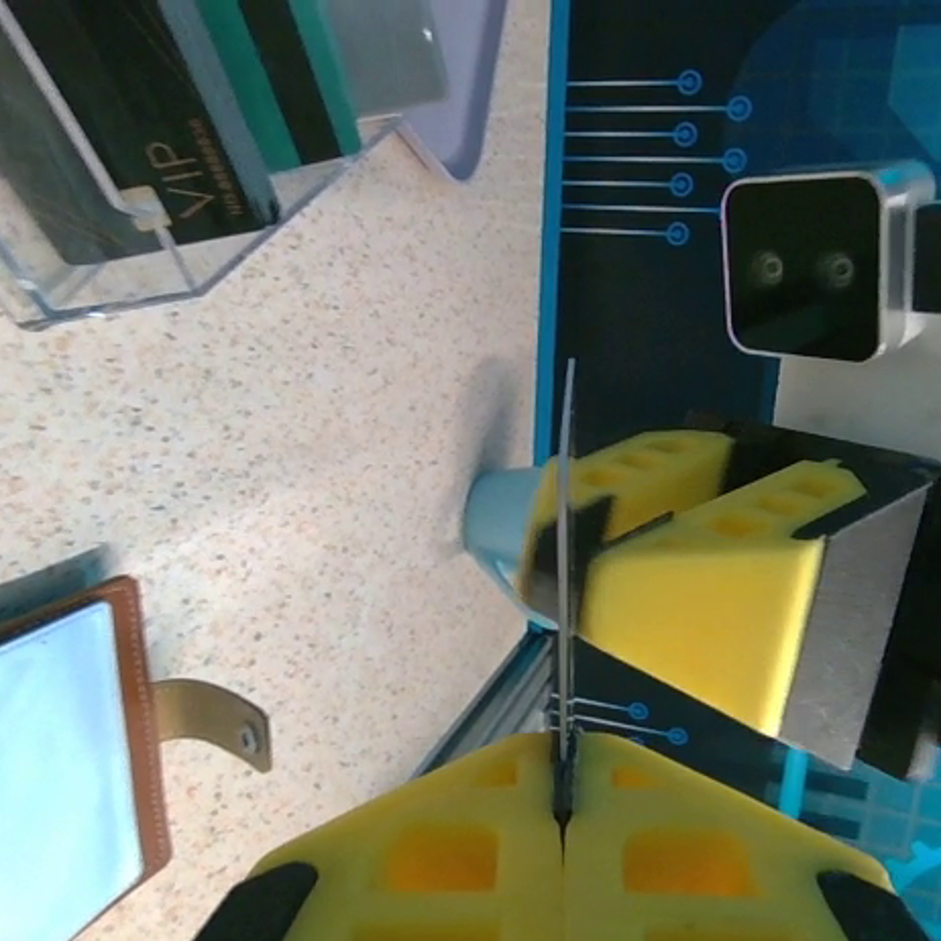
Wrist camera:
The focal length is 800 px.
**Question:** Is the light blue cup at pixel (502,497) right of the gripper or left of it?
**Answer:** Left.

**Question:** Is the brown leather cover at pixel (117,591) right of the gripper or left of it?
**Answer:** Left.

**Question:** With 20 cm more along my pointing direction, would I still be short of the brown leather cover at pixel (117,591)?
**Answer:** No.

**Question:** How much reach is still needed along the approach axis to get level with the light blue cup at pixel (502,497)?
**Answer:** 383 mm.

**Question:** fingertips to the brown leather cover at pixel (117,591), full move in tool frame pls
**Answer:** 132 mm to the left / 60 mm down / 123 mm forward.

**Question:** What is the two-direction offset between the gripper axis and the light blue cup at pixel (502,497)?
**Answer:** 42 mm to the left / 165 mm down.

